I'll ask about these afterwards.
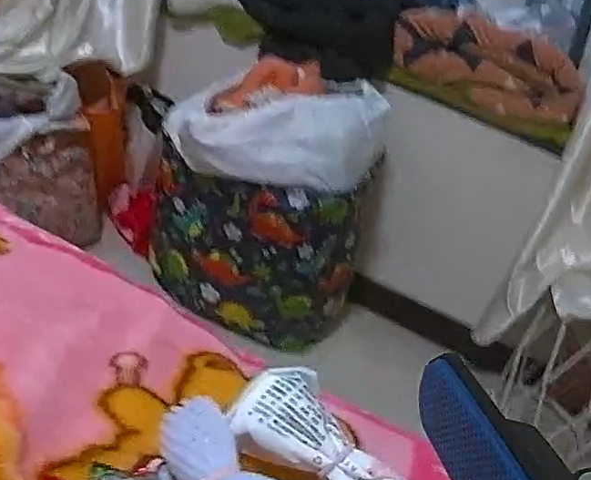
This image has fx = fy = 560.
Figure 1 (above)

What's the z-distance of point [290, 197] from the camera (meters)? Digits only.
1.17
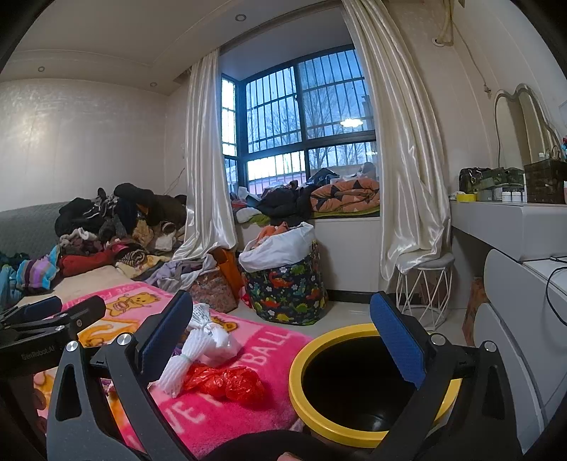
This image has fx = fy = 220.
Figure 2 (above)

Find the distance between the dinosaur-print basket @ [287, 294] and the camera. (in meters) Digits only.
1.26
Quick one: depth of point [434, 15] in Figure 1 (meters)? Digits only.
1.45
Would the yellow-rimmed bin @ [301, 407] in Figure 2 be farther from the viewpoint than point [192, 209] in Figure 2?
No.
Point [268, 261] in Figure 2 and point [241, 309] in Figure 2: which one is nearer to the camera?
point [268, 261] in Figure 2
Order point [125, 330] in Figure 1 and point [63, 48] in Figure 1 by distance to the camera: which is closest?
point [125, 330] in Figure 1
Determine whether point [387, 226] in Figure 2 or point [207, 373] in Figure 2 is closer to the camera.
point [207, 373] in Figure 2
